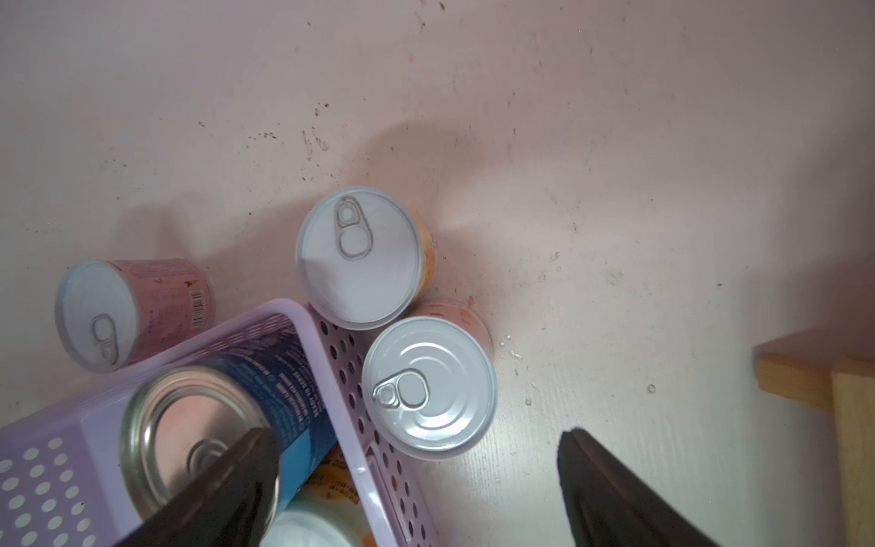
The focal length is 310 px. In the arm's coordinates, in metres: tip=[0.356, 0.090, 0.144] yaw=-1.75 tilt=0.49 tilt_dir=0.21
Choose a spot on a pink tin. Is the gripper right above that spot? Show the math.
Pink tin: at (133, 313)
Going straight down, the gripper lands at: (451, 369)
Gap right in the picture ≈ -0.223 m
Gap up in the picture ≈ 0.021 m
Picture right, in the arm's axes = (cos(yaw), sin(yaw)) = (cos(-1.75), sin(-1.75)) = (-0.178, -0.984)
Picture up, in the arm's axes = (-sin(yaw), cos(yaw)) = (0.984, -0.178)
Move = gap right × picture right + gap up × picture up = -0.223 × (-0.178, -0.984) + 0.021 × (0.984, -0.178) = (0.060, 0.216) m
New position = tip + move = (0.356, 0.090) + (0.060, 0.216) = (0.416, 0.306) m
Distance to move = √(0.060² + 0.216²) = 0.224 m
Lined up (within 0.02 m)? 0.224 ≥ 0.02, so no
